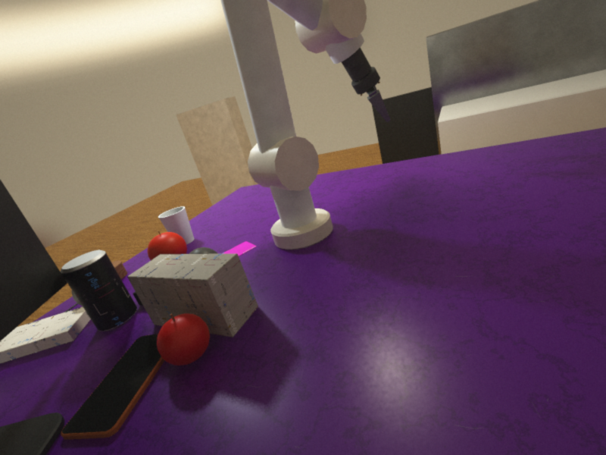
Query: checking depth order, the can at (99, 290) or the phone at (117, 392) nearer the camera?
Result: phone
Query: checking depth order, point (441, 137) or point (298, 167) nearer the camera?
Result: point (298, 167)
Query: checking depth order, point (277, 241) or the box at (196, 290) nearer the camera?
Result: box at (196, 290)
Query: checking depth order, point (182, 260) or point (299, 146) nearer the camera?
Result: point (182, 260)
